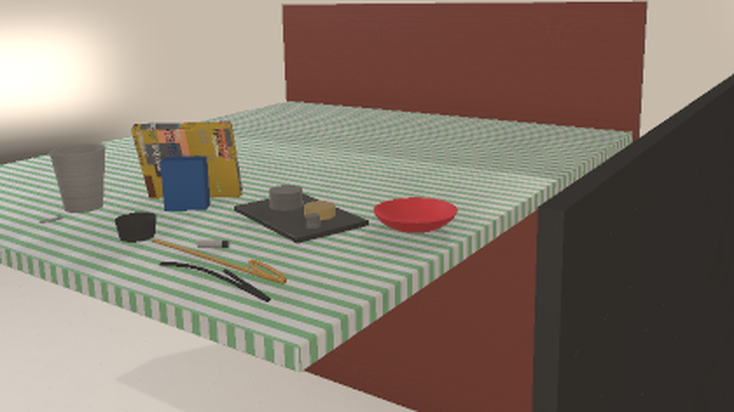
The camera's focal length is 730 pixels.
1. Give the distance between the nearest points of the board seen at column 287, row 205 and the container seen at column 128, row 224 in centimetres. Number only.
13.9
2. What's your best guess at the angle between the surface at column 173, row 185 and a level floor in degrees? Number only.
90
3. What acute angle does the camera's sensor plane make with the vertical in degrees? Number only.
17
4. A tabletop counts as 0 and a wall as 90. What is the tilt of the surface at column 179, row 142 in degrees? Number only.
64
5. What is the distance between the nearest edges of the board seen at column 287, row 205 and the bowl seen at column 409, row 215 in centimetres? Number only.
1.6
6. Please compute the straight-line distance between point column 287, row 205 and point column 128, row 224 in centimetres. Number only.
23.9
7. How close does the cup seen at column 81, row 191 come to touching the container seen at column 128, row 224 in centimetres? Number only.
13.8
